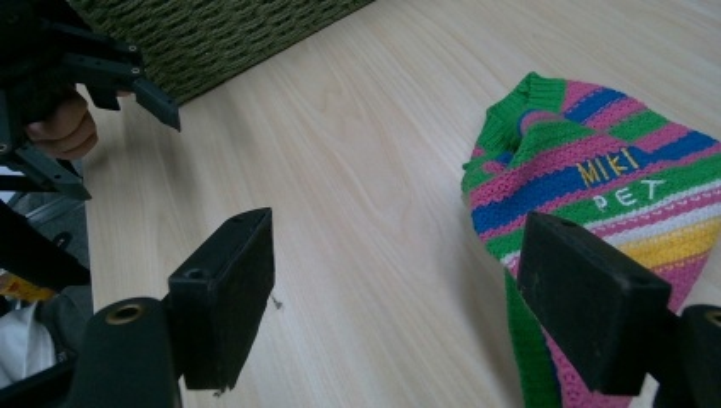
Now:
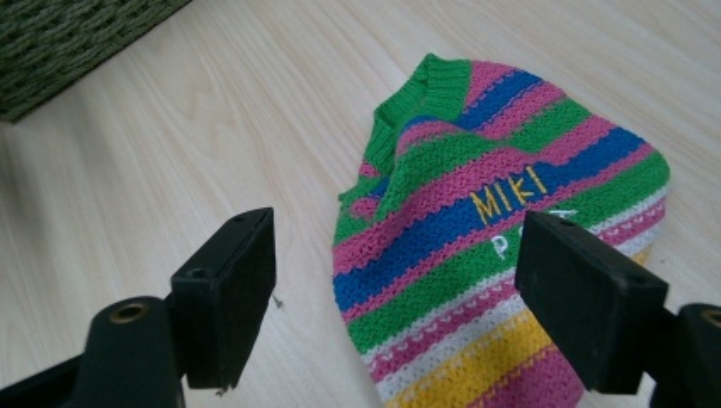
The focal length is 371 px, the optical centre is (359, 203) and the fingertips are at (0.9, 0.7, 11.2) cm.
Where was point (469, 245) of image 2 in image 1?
[575, 199]
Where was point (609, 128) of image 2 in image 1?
[687, 131]
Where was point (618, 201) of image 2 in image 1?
[698, 177]
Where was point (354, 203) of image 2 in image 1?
[483, 163]
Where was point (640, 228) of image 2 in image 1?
[718, 198]
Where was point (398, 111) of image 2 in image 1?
[504, 113]
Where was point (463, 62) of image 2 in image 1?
[559, 80]
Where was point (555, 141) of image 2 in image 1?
[641, 138]
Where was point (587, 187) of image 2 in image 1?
[672, 166]
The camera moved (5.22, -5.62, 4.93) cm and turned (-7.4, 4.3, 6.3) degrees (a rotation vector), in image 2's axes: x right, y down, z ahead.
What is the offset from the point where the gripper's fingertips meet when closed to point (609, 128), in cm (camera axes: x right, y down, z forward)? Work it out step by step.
In image 1: (687, 131)
Lens distortion: small
Without the rotation = (687, 131) rotated by (7.4, -4.3, -6.3) degrees = (640, 52)
Shift in y = 52 - 128 = -76 px
Pixels from centre = 52 - 203 = -151 px
Depth = (focal length * move down - pixels from centre * move ahead) / shift = (371 * (-5.62) - (-151) * 4.93) / (-76) = (-2085.02 - (-744.43)) / (-76) = -1340.59 / (-76) = 17.6 cm
Right of the camera = (x - centre x) * depth / focal length = (609 - 359) * 17.6 / 371 = 11.9 cm
Down from the camera = (y - centre y) * depth / focal length = (128 - 203) * 17.6 / 371 = -3.6 cm
From the fingertips = (right, down, depth) - fingertips = (11.9, -3.6, 17.6) - (0.9, 0.7, 11.2) = (11.0, -4.3, 6.4) cm
Between the fingers? no
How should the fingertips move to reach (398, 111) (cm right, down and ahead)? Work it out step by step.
In image 1: (504, 113)
Lens distortion: small
Without the rotation = (504, 113) rotated by (7.4, -4.3, -6.3) degrees = (465, 49)
Shift in x = 465 - 398 = 67 px
Pixels from centre = 465 - 359 = 106 px
Depth = (focal length * move right - pixels from centre * move ahead) / shift = (371 * 5.22 - 106 * 4.93) / 67 = (1936.62 - 522.58) / 67 = 1414.04 / 67 = 21.1 cm
Right of the camera = (x - centre x) * depth / focal length = (398 - 359) * 21.1 / 371 = 2.2 cm
Down from the camera = (y - centre y) * depth / focal length = (111 - 203) * 21.1 / 371 = -5.2 cm
From the fingertips = (right, down, depth) - fingertips = (2.2, -5.2, 21.1) - (0.9, 0.7, 11.2) = (1.3, -5.9, 9.9) cm
Between the fingers? no
